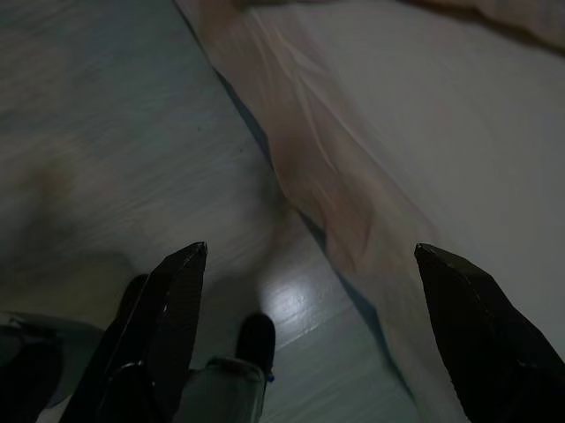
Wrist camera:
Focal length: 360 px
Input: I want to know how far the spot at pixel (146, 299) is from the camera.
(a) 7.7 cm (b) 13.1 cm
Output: (a) 7.7 cm
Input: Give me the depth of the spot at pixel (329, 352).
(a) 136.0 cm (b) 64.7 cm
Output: (b) 64.7 cm
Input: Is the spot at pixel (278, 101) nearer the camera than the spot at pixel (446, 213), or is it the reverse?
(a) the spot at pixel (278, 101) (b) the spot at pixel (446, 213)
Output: (b) the spot at pixel (446, 213)
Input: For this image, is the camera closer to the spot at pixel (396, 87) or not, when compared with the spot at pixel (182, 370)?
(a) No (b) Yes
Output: (a) No
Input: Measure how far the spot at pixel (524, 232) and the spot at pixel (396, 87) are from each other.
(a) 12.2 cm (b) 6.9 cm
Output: (a) 12.2 cm
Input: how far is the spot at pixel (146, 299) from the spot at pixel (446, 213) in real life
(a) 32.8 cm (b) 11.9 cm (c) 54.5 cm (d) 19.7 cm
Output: (d) 19.7 cm
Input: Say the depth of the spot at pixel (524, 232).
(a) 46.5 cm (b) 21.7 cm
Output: (b) 21.7 cm
